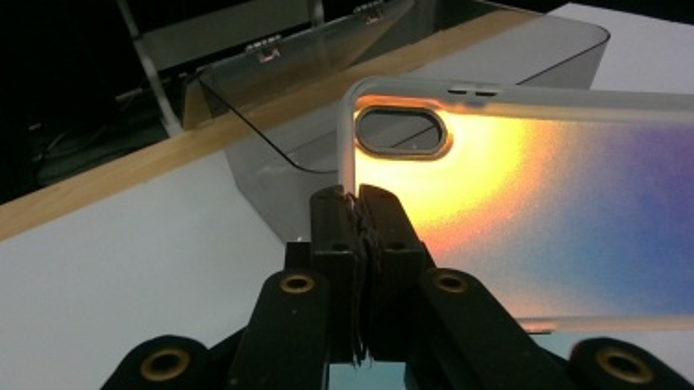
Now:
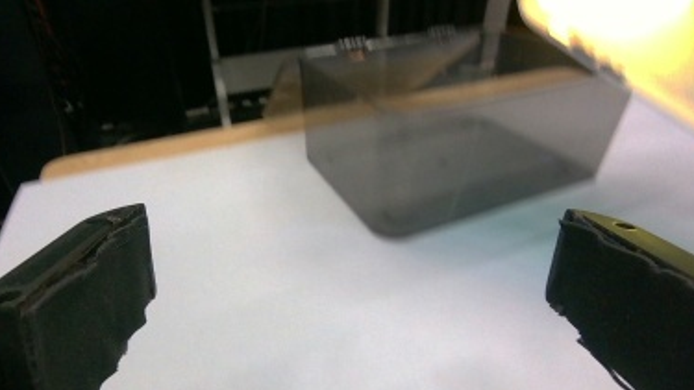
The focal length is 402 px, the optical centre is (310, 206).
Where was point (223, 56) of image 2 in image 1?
[143, 31]
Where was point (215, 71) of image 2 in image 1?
[139, 49]
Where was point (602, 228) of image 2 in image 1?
on the gripper
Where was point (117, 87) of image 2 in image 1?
[33, 85]
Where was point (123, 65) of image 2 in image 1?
[33, 59]
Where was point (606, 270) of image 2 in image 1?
on the gripper
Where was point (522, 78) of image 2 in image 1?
[468, 45]
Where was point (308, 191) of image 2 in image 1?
[241, 232]
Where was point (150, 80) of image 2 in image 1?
[69, 71]
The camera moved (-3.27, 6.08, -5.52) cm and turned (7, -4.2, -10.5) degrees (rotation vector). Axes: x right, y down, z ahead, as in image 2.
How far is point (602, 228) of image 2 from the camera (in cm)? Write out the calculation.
In image 1: it moves with the camera, so can't triangulate
Estimated depth ~ 7.9 cm
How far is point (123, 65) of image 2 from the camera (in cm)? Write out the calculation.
In image 1: (33, 59)
Lens distortion: small
Corrected for the turn = (33, 59) rotated by (-7, 4.2, 10.5) degrees = (108, 76)
Parallax in x = 108 - 123 = -15 px
Pixels from centre = 108 - 310 = -202 px
Depth = (focal length * move right - pixels from centre * move ahead) / parallax = (402 * (-3.27) - (-202) * (-5.52)) / (-15) = (-1314.54 - 1115.04) / (-15) = -2429.58 / (-15) = 162.0 cm
